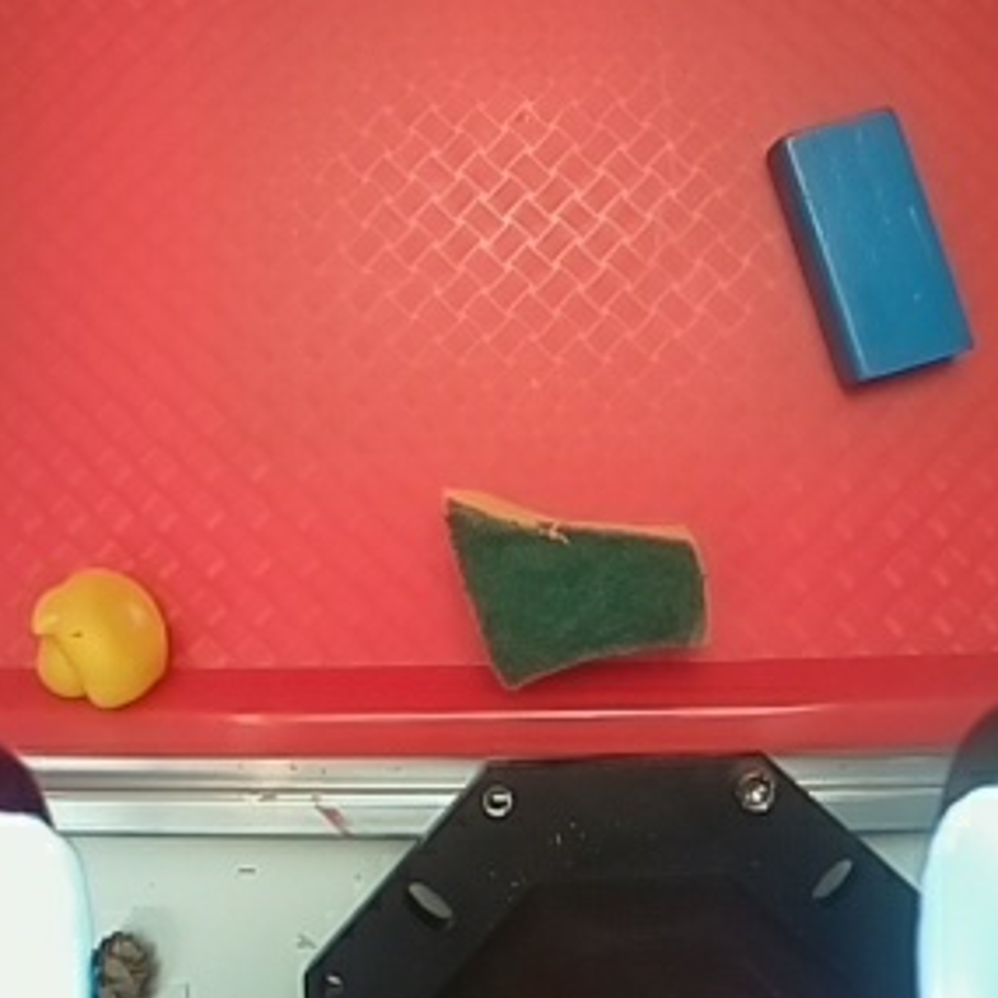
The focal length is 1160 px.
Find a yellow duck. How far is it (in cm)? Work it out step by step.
Position in the image: (106, 642)
Endpoints: (99, 569), (99, 705)
Apparent size = 705 − 569 = 136 px
Real size ≈ 3.2 cm
Depth = focal length × real size ÷ apparent size = 1160 × 3.2 ÷ 136 = 27.3 cm
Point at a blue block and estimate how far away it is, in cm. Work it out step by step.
Position in the image: (852, 194)
Endpoints: (829, 126), (910, 368)
Apparent size = √((910 − 829)² + (368 − 126)²) = 255 px
Real size ≈ 6.2 cm
Depth = focal length × real size ÷ apparent size = 1160 × 6.2 ÷ 255 = 28.2 cm
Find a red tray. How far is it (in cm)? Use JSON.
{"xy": [267, 61], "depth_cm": 30.6}
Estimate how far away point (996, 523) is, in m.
0.286
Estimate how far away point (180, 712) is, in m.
0.277
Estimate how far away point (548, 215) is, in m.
0.298
